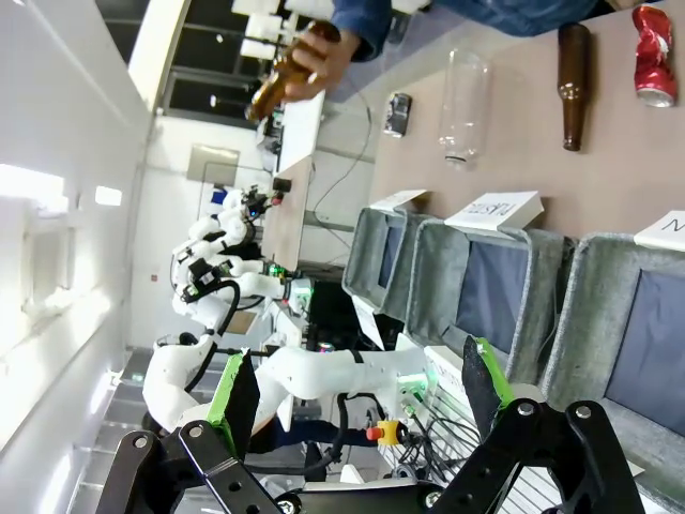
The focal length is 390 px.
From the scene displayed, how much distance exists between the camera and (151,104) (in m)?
4.925

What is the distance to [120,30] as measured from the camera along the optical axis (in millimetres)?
4518

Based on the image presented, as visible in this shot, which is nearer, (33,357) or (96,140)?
(33,357)

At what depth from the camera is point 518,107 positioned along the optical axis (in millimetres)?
587

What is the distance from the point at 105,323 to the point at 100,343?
288 mm

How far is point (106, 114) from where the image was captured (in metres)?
3.241

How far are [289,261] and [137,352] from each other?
13.959 ft

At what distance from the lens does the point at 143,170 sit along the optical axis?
5.216m

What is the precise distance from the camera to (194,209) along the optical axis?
553.1 cm

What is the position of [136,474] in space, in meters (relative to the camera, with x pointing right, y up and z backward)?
(-0.053, -0.054, -0.080)

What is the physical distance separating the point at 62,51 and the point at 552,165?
301.3 cm

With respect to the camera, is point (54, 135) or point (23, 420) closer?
point (23, 420)

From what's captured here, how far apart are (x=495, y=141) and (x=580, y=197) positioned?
0.229 metres

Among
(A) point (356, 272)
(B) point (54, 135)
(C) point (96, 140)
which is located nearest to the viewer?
(A) point (356, 272)

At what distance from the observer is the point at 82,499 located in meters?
2.531

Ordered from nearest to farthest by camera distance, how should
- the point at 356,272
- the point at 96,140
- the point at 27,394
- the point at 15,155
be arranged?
1. the point at 356,272
2. the point at 15,155
3. the point at 27,394
4. the point at 96,140

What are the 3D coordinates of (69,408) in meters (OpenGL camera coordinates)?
(-2.553, -1.345, -2.835)

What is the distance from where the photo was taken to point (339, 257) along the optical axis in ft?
9.366

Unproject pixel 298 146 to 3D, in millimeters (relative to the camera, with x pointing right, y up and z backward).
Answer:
(-258, 691, -2202)

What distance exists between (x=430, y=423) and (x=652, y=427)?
666mm

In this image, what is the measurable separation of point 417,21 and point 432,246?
9.839ft

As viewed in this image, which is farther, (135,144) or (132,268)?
(132,268)

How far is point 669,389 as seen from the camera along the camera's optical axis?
29.9 centimetres
